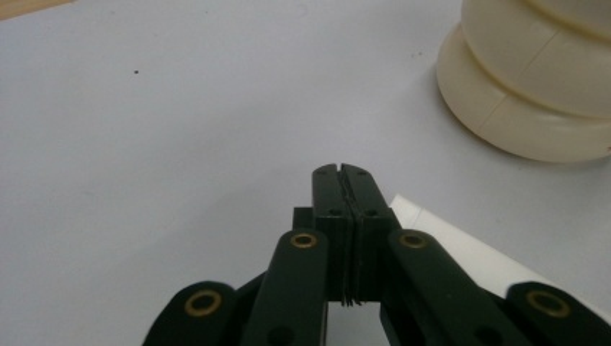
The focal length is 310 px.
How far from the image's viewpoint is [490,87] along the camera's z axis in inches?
5.48

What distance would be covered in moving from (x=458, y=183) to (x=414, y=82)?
69 millimetres

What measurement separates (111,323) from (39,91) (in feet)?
0.471

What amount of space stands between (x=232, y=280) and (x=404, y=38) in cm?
18.3

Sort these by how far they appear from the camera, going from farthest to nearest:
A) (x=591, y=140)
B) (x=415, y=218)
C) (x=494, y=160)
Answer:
(x=494, y=160) > (x=591, y=140) > (x=415, y=218)

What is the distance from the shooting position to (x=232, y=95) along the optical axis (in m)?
0.179

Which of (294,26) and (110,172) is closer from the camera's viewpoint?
(110,172)

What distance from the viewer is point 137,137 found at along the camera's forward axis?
0.163 meters

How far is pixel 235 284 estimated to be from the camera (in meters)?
0.127

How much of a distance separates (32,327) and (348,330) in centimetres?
12.0

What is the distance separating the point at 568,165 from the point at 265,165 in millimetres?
155

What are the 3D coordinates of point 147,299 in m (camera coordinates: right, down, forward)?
(-0.063, 0.050, 0.123)

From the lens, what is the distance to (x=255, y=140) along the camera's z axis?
0.163m

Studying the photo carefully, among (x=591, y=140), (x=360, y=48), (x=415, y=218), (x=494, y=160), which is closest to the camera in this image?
(x=415, y=218)

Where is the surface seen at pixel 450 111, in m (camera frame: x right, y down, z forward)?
(0.081, -0.035, 0.176)

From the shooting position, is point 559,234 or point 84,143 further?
point 84,143

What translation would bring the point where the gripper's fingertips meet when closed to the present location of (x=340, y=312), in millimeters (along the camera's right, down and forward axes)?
(4, 47, 8)

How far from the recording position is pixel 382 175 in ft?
0.505

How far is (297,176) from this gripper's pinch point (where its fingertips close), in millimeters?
42

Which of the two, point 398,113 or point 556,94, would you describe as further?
point 398,113

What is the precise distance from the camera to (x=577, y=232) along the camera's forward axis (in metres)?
0.141

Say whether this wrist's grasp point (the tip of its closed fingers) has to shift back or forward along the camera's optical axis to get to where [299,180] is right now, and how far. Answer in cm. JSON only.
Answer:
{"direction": "forward", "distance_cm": 3.8}

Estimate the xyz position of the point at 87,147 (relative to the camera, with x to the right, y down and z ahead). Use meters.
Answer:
(-0.112, -0.013, 0.159)

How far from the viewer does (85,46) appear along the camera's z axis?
0.649 ft

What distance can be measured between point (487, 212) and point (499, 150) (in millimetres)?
39

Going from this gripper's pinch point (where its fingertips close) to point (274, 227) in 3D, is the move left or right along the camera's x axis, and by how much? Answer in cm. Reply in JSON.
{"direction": "left", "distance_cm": 2.4}

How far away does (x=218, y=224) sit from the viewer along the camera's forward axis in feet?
0.458
